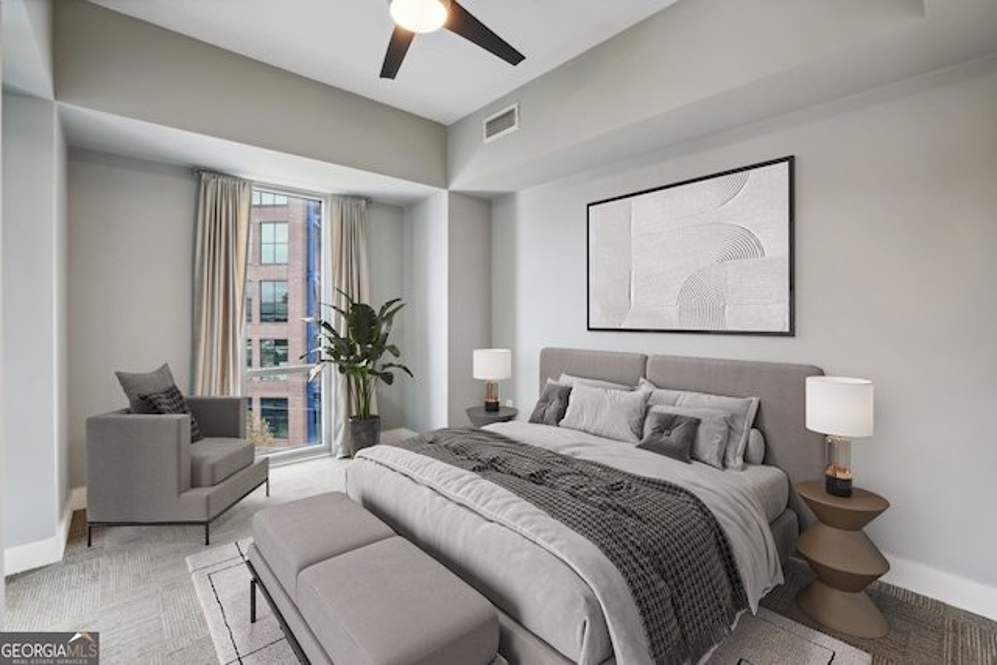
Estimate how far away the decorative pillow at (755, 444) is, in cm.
285.5
